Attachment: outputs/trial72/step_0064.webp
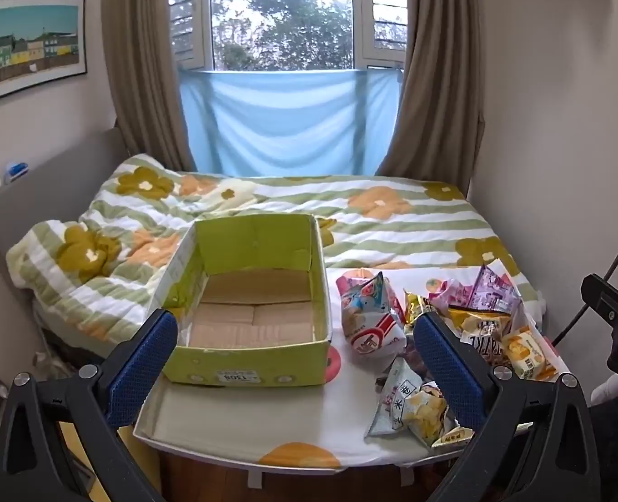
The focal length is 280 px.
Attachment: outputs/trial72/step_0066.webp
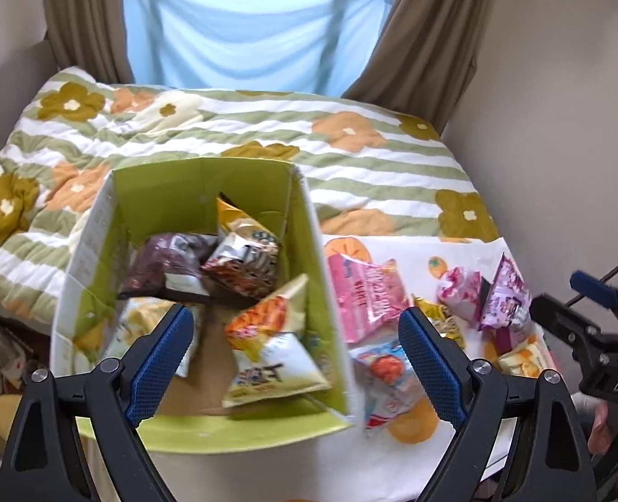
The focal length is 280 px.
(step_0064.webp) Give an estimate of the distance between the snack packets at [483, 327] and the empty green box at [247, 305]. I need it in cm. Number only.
41
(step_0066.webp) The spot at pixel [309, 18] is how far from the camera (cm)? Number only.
102
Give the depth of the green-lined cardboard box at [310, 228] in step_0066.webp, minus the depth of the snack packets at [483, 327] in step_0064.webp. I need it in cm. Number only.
-5
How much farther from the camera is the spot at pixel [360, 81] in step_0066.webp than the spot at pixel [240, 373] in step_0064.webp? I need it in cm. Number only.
81
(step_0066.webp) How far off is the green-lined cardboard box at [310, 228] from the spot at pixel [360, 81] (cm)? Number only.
118
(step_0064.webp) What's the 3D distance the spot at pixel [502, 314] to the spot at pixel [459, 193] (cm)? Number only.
115
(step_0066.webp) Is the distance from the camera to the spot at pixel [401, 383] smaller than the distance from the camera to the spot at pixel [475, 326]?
Yes.
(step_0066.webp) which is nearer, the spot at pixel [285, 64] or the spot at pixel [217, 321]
spot at pixel [217, 321]
